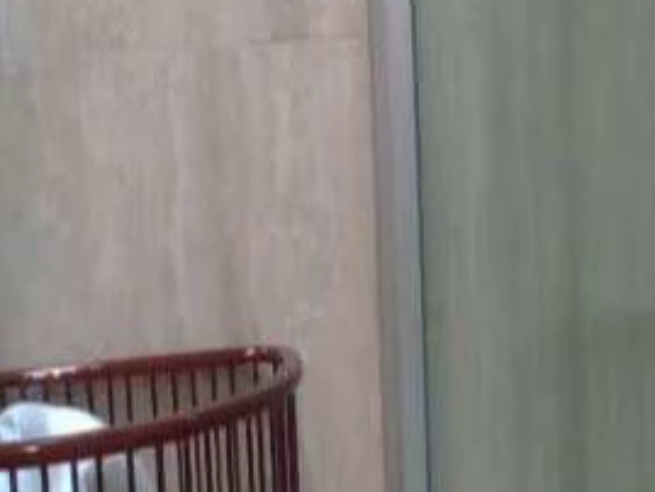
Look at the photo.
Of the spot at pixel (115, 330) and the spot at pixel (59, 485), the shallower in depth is the spot at pixel (59, 485).
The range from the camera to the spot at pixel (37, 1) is 25.8 in.
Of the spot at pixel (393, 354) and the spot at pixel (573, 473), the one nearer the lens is the spot at pixel (573, 473).
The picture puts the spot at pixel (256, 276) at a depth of 27.5 in.
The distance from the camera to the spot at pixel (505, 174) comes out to 22.3 in.
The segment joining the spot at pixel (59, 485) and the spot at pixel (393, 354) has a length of 12.5 in.
